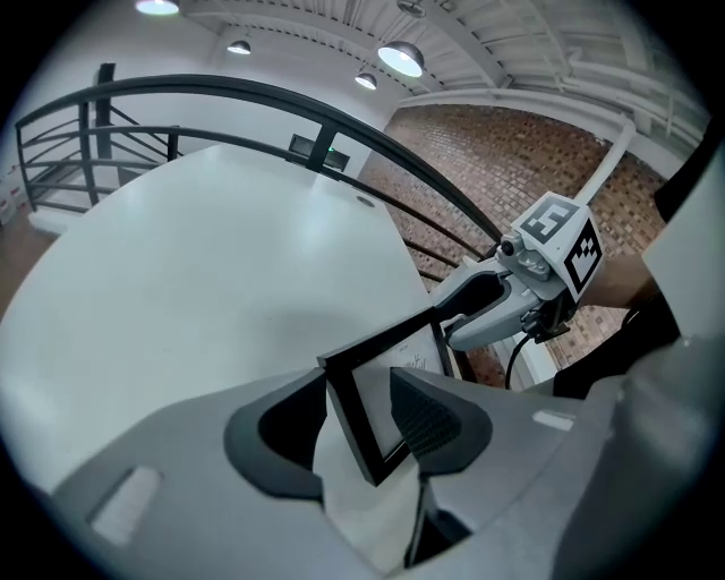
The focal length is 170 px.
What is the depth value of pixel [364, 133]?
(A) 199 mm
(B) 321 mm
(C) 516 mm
(C)
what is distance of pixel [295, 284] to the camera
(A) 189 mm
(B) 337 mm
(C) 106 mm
(A)
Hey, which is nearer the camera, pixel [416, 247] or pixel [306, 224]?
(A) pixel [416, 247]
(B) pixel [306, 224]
(B)
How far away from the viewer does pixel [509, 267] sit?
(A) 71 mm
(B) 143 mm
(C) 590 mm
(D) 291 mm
(B)
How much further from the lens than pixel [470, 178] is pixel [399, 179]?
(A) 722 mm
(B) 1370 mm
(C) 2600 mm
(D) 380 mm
(B)
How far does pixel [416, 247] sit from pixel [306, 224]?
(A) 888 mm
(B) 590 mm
(A)
